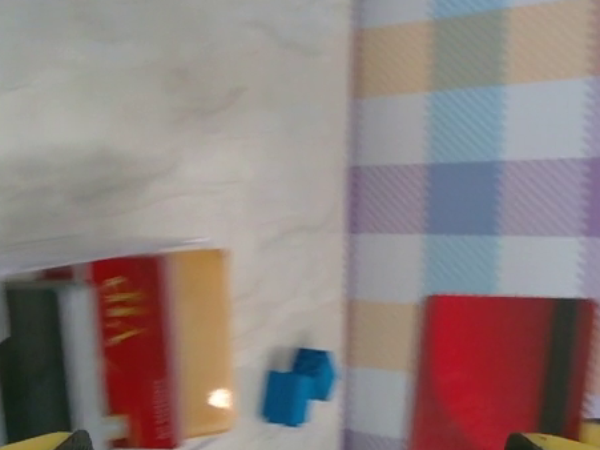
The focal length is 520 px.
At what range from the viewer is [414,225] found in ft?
2.173

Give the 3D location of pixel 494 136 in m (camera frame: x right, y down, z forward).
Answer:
(0.229, -0.104, 0.627)

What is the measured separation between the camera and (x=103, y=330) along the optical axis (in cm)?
21.4

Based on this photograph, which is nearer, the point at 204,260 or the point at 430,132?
the point at 204,260

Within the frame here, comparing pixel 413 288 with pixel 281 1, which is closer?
pixel 281 1

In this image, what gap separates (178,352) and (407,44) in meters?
0.556

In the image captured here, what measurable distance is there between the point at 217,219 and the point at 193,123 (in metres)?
0.068

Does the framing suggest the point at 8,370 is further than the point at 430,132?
No

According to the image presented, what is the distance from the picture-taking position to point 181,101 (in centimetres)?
33.3

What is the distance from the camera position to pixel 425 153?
2.165ft

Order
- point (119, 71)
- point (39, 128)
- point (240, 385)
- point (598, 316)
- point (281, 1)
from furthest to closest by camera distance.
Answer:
point (281, 1), point (240, 385), point (119, 71), point (39, 128), point (598, 316)

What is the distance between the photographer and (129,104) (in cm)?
29.2

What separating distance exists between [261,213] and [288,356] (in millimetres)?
139

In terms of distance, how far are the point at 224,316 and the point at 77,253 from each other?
80 millimetres

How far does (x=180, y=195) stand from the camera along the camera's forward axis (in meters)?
0.332

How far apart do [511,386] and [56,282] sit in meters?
0.154

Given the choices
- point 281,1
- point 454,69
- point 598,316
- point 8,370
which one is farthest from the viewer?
point 454,69

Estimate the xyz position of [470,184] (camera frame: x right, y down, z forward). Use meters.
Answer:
(0.205, -0.048, 0.637)

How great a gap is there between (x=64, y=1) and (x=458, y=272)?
51.9cm

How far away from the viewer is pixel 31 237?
0.233m

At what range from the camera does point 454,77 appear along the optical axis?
2.128ft

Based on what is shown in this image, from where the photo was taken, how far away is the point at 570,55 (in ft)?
1.958

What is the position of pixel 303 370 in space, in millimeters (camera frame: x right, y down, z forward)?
(4, 133, 468)
